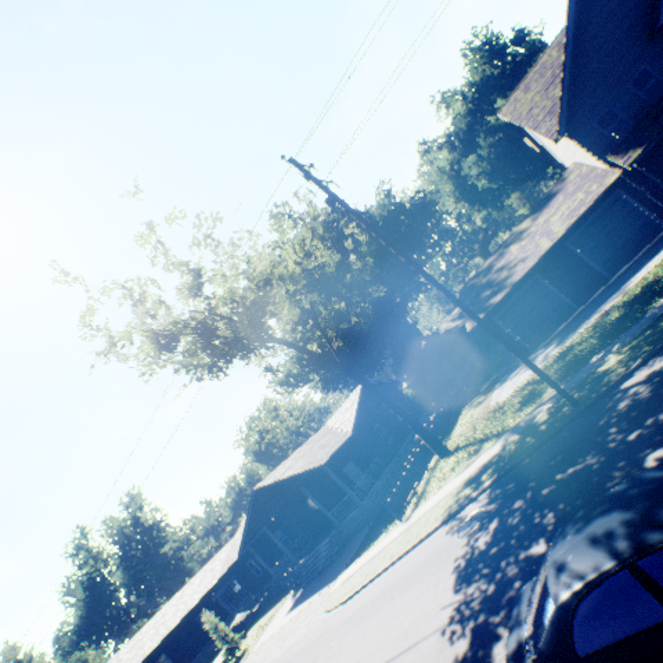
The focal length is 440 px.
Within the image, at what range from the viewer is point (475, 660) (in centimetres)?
772

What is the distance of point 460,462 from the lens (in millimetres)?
19581

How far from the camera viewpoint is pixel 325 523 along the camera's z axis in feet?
113

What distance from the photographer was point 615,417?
10481 millimetres

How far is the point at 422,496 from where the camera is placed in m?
20.6

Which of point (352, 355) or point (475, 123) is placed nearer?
point (352, 355)

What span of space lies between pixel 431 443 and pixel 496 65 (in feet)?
194

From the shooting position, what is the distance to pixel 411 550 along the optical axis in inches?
620

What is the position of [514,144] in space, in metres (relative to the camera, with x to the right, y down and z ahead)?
(21.02, -21.35, 50.62)

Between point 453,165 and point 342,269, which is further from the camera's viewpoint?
point 453,165

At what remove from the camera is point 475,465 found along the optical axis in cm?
1683

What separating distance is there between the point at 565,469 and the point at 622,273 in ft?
51.4

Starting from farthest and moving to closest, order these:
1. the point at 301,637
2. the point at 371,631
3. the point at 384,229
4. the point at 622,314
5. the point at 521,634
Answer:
the point at 384,229 > the point at 301,637 > the point at 622,314 > the point at 371,631 > the point at 521,634

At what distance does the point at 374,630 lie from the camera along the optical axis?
503 inches

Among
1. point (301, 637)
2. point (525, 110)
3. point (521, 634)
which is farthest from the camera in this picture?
point (525, 110)

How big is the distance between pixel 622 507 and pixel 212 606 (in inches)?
2004

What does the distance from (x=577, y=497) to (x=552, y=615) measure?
17.7ft

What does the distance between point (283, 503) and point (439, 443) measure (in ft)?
39.6

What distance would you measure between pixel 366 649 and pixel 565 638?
980cm

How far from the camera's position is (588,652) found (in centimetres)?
424

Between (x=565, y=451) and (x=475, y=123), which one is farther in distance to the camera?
(x=475, y=123)

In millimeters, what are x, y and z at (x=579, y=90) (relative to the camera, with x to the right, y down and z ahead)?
(12321, -11914, 21883)

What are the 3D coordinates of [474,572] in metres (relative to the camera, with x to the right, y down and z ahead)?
(3.42, 5.75, 10.36)
